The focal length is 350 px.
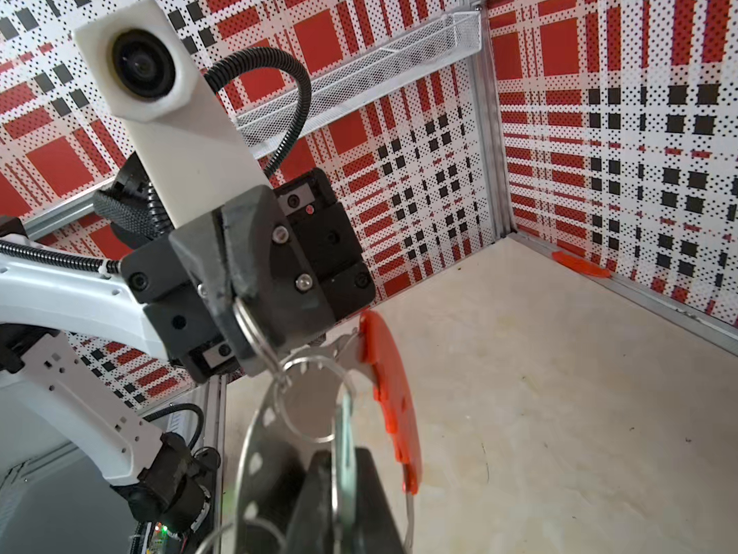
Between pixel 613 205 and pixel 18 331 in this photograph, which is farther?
pixel 613 205

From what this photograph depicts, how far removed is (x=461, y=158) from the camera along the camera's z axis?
784mm

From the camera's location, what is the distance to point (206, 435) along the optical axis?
0.626 meters

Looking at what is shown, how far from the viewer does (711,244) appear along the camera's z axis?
1.665 feet

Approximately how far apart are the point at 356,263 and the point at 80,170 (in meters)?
0.638

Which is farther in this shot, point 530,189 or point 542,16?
point 530,189

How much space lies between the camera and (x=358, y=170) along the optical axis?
2.345ft

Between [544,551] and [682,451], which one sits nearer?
[544,551]

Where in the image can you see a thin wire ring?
(279,407)

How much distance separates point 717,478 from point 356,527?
490 millimetres

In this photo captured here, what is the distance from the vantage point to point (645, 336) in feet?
1.716

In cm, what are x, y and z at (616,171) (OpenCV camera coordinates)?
(38.5, -15.5, 58.0)

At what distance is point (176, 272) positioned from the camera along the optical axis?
142mm

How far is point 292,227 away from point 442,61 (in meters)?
0.565

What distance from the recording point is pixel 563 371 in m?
0.518

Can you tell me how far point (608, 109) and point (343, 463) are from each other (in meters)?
0.644

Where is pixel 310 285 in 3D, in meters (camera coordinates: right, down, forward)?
(-0.026, 0.004, 0.146)

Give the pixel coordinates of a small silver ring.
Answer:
[251,323]

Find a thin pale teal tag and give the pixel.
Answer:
(343, 424)

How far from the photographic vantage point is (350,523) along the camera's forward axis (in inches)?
2.65
